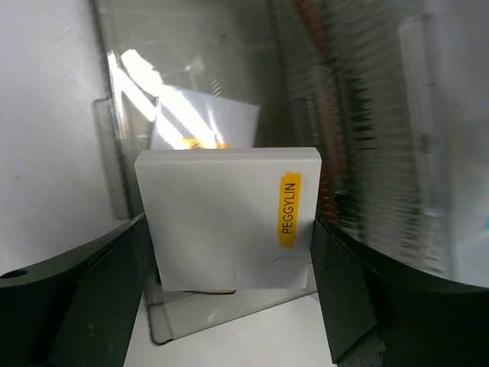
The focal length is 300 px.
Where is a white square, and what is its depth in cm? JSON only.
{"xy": [221, 210], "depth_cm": 13.1}
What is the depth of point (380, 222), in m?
0.15
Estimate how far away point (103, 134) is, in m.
0.21
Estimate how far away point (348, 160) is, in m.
0.16
